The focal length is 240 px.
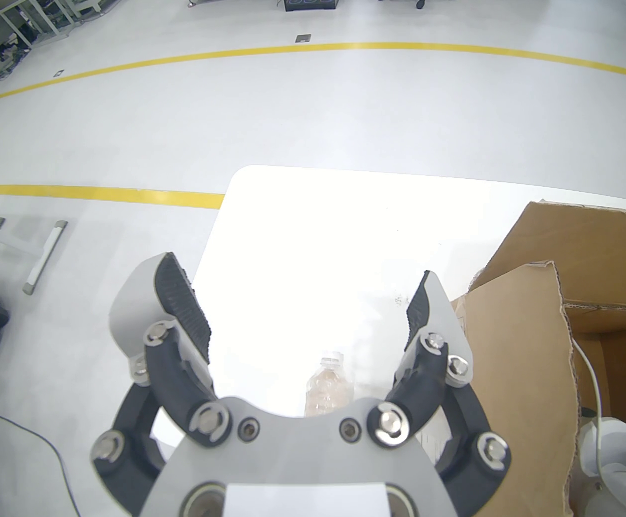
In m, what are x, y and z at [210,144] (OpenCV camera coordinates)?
(-0.650, -0.726, 1.471)

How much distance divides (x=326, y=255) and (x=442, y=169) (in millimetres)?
1099

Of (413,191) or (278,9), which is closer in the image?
(413,191)

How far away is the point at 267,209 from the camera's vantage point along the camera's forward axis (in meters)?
0.525

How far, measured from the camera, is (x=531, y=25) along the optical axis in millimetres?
1675

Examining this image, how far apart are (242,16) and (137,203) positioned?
2.058m

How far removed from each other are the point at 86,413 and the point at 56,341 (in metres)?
0.428

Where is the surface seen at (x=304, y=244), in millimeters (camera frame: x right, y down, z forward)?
(-18, -28, 485)

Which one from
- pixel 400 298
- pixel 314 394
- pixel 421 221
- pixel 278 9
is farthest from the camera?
pixel 278 9

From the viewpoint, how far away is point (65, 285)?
1200mm

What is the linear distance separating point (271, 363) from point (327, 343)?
102mm

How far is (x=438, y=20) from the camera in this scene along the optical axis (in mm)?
1749

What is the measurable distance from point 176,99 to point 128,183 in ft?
2.505

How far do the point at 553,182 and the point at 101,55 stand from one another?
3.894 meters

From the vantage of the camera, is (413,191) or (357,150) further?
(357,150)

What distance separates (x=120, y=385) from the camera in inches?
38.76

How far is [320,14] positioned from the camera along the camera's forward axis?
1.914 meters

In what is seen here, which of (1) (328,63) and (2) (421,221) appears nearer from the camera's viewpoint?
(2) (421,221)

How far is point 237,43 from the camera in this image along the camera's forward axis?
1.877 m

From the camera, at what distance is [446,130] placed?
1334 millimetres

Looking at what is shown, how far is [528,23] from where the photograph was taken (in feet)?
5.534

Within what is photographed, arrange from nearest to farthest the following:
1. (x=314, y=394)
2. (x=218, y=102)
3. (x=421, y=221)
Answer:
(x=314, y=394), (x=421, y=221), (x=218, y=102)

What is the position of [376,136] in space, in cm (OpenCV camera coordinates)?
(35.8, -69.0, 136.0)
